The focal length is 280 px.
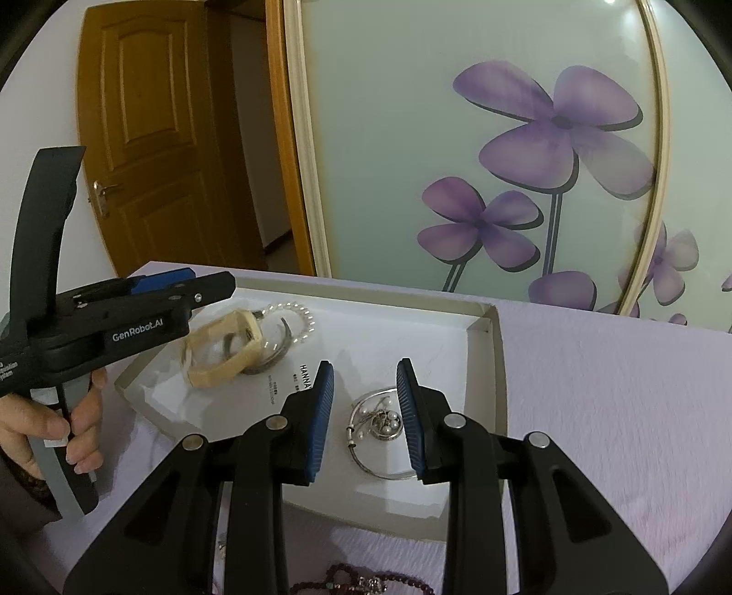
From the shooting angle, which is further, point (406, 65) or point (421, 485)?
point (406, 65)

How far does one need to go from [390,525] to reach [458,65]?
2.097 ft

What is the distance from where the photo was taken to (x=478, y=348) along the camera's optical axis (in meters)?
0.22

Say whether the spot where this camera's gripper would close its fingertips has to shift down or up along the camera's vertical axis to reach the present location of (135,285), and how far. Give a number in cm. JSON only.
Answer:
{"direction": "up", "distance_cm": 4.5}

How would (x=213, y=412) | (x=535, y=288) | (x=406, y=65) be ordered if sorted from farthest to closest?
(x=535, y=288)
(x=406, y=65)
(x=213, y=412)

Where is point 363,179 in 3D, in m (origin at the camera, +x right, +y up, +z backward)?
(-0.005, 0.258, -0.582)

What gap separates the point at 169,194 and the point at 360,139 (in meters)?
1.13

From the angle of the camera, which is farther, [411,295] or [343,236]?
[343,236]

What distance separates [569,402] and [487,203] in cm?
46.2

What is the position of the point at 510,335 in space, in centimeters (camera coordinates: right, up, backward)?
(13.2, -3.5, -23.2)

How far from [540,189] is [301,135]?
0.52m

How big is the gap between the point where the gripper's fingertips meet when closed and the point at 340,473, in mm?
74

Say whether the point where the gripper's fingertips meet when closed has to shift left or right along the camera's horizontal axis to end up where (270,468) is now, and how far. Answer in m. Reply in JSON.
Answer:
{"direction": "left", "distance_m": 0.025}

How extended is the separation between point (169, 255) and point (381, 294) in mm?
1373

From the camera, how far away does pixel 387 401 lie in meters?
0.19

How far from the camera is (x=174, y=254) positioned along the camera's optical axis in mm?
1201

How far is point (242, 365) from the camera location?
0.20m

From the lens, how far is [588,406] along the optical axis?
15.5 centimetres

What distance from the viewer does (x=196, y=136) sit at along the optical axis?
3.759 ft

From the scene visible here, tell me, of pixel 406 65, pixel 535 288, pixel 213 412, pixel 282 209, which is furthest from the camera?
pixel 282 209

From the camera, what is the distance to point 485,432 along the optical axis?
7.1 cm

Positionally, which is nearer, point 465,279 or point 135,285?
point 135,285

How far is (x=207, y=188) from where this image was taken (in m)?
1.32

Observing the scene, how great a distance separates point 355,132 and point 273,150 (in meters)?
1.79

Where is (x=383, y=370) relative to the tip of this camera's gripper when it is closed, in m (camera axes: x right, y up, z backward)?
(0.013, -0.020, -0.086)

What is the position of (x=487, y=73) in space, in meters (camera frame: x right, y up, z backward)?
(0.229, 0.421, -0.366)

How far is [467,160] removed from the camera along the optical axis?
1.597 ft
